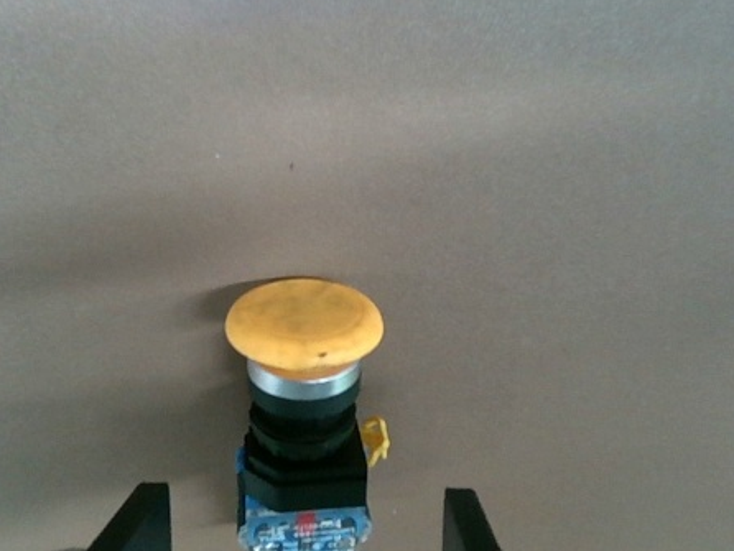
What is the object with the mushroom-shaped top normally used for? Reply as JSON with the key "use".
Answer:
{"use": "pressing to switch a machine or circuit on or off"}
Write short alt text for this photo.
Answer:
Push button switch between gripper fingers
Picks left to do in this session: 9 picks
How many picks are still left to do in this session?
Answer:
9 picks
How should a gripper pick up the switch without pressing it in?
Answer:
Grip the body's sides, not the cap
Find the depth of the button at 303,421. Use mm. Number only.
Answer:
156
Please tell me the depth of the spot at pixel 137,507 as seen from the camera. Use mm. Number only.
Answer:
138
